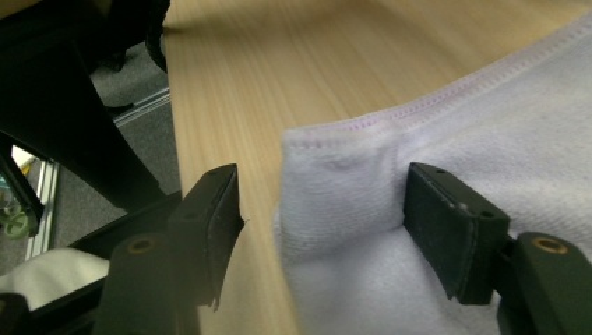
i need the depth for pixel <408, 190>
(in centimetres) Answer in JSON. Answer: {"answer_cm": 9.4}
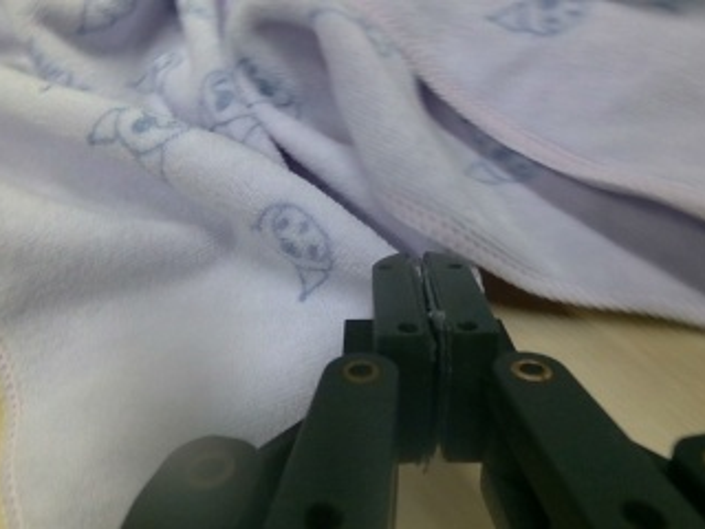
i need the depth for pixel <296, 133>
(in centimetres) Answer in JSON. Answer: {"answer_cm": 14.9}
